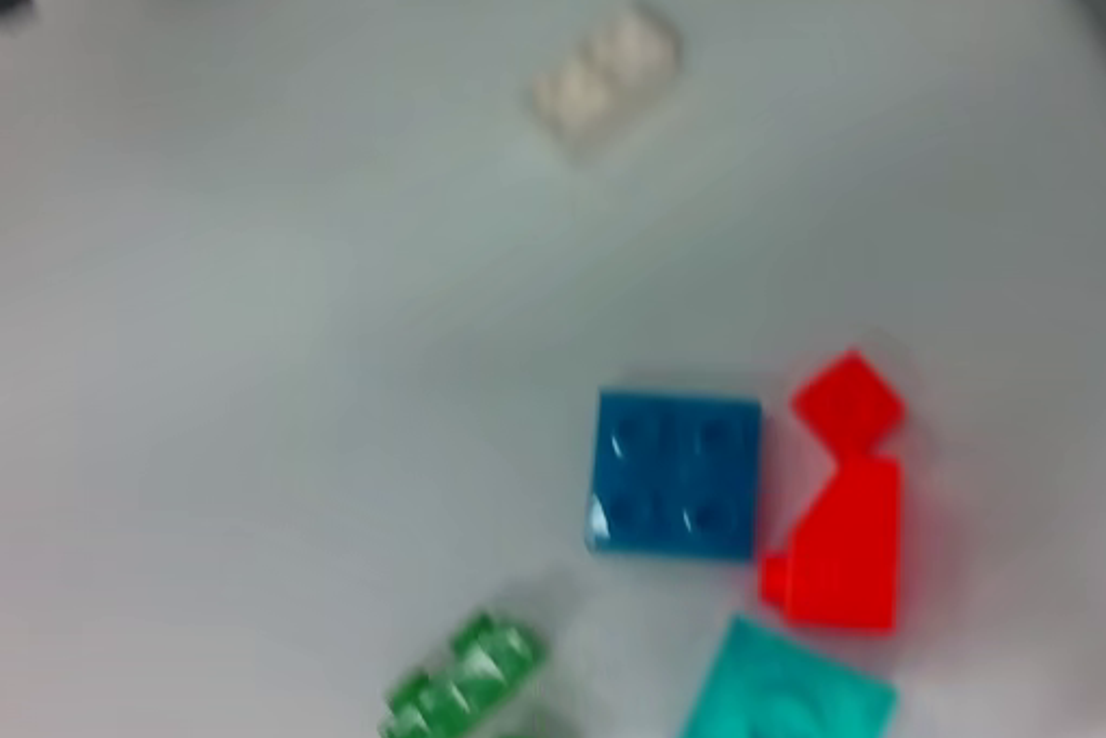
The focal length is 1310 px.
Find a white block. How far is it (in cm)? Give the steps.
Position in the image: (602, 76)
Edge pixels: (547, 129), (673, 24)
Apparent size = √((673 - 547)² + (129 - 24)²) = 164 px
Physical size ≈ 3.7 cm
Depth = focal length · physical size / apparent size = 1310 · 3.7 / 164 = 29.6 cm
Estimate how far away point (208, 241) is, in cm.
28.0
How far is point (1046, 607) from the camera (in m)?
0.240
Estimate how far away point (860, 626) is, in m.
0.231
